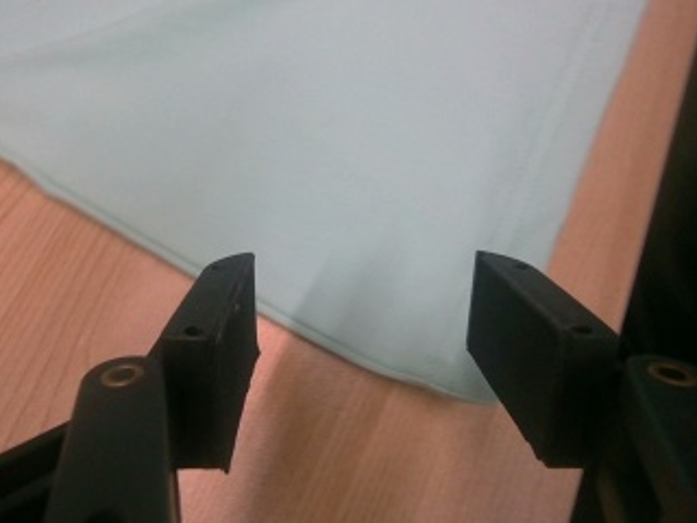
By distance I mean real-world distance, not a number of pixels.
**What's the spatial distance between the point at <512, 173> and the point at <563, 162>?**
18 millimeters

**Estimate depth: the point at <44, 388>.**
126 millimeters

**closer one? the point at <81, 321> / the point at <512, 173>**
The point at <81, 321>

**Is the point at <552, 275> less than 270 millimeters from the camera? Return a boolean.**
True

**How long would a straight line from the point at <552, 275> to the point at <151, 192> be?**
129 millimeters

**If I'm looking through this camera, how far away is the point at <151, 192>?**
149 millimeters

